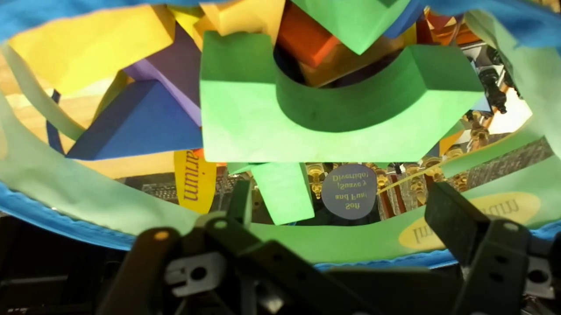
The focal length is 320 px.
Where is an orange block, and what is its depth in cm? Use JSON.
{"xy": [307, 40], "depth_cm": 18.2}
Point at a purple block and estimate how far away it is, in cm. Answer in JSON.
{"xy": [170, 67], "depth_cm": 22.7}
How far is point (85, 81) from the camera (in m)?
0.18
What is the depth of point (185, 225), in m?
0.28
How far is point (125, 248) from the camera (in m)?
0.25
